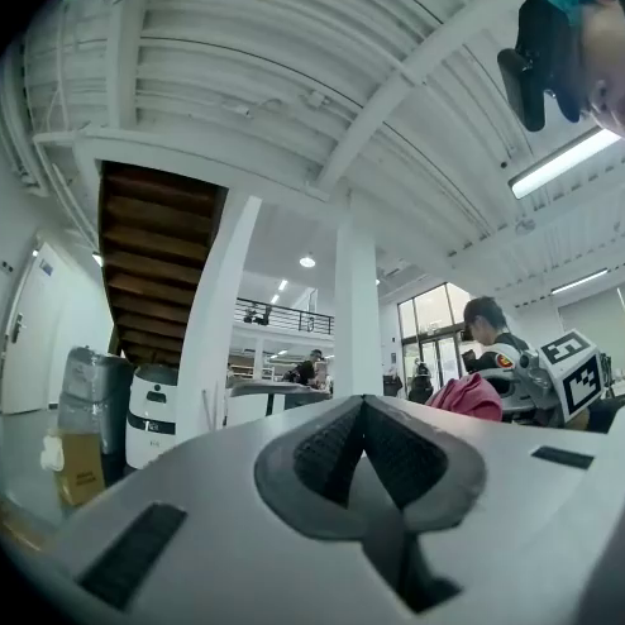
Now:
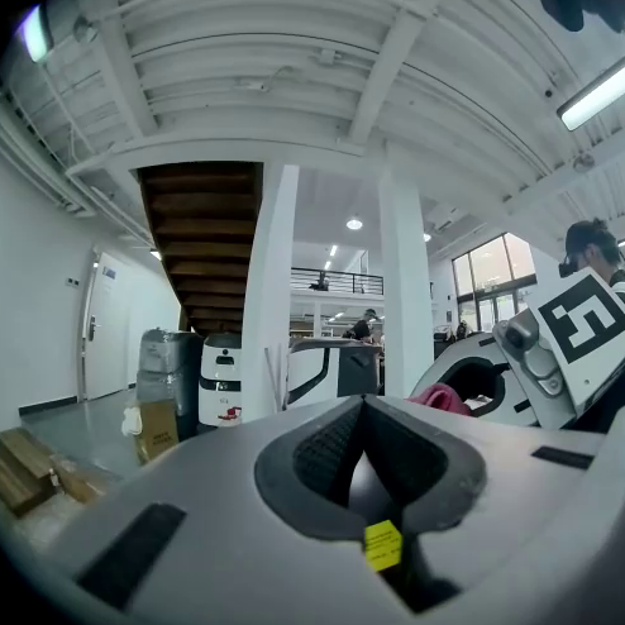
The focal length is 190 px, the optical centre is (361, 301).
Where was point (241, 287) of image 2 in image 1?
[182, 315]
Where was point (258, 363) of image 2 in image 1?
[195, 404]
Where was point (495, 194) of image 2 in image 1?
[441, 249]
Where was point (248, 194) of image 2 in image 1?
[206, 217]
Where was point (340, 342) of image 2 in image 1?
[286, 387]
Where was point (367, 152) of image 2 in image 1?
[332, 198]
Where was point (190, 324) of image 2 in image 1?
[121, 347]
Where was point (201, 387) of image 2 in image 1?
[129, 425]
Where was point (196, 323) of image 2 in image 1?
[127, 346]
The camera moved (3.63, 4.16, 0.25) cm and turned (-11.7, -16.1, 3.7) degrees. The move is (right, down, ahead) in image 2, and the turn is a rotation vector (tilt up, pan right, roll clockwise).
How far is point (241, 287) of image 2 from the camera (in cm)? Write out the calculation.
Match in image 1: (182, 315)
Lens distortion: too large to triangulate
Depth ≈ 215.1 cm
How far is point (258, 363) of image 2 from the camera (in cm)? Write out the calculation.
Match in image 1: (195, 404)
Lens distortion: too large to triangulate
Depth ≈ 102.3 cm
